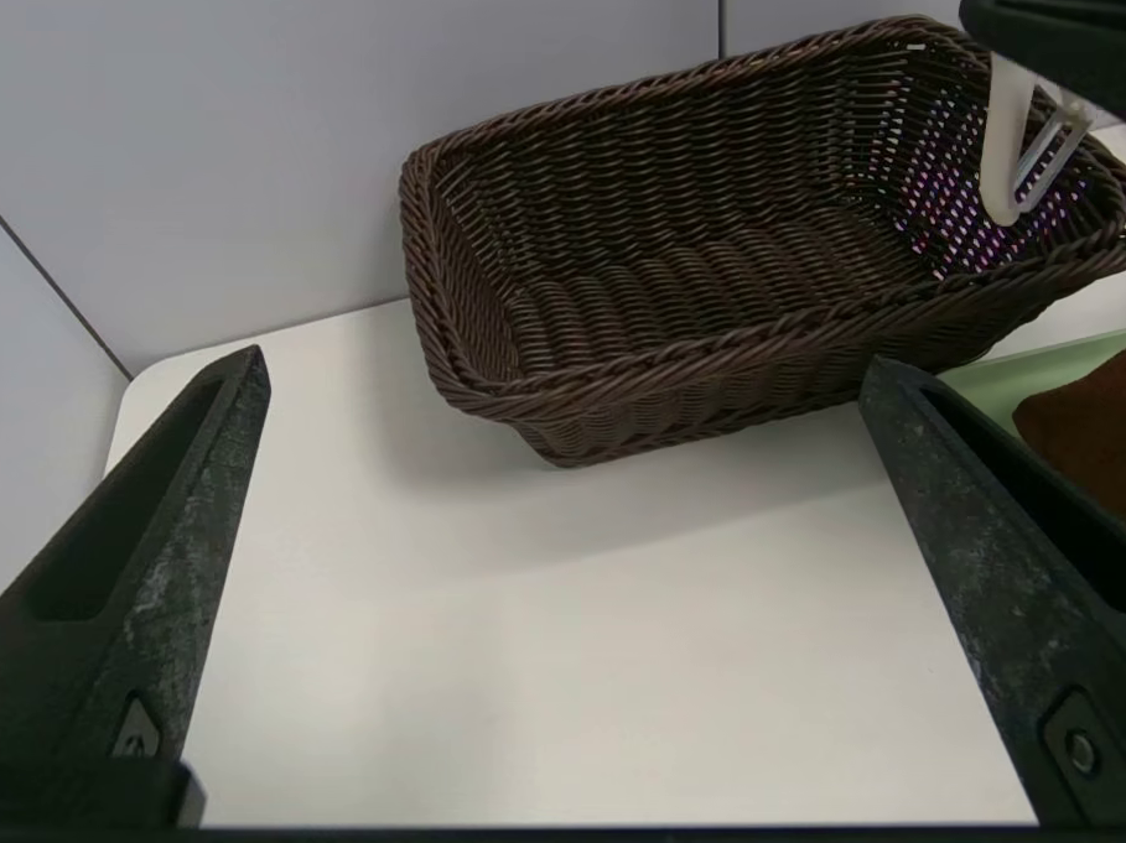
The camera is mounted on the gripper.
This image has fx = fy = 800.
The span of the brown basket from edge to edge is 19.0 centimeters.
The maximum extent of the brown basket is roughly 29.5 centimeters.
